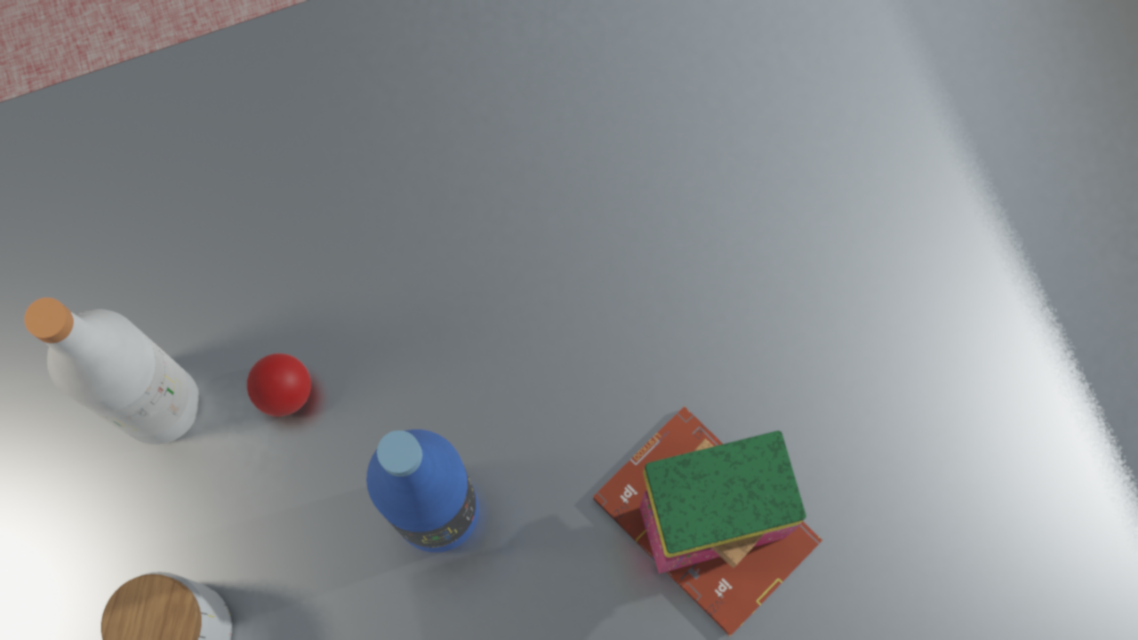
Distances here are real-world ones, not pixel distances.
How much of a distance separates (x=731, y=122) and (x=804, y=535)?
40.2cm

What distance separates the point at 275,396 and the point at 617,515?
1.048 ft

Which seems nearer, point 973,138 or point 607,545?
point 607,545

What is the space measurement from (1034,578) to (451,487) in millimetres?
543

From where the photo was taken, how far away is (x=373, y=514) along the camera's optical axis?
52.45 inches

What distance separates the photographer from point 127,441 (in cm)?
135.0

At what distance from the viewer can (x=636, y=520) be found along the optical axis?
131.4 centimetres

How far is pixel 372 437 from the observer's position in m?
1.350

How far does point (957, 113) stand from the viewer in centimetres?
143.1

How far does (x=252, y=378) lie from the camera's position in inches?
51.73

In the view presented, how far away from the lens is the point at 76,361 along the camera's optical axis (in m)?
1.128

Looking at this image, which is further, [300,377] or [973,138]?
[973,138]

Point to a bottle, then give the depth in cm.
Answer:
(115, 371), 115.5 cm

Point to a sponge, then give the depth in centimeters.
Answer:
[724,493], 116.5 centimeters

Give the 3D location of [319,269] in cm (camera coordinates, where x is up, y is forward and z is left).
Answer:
(4.7, 139.2, 23.4)

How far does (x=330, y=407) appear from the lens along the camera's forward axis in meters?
1.358

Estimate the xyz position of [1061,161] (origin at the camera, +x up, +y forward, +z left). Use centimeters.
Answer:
(15.1, 141.8, -46.9)

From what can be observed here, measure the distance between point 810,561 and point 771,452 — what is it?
0.628 feet
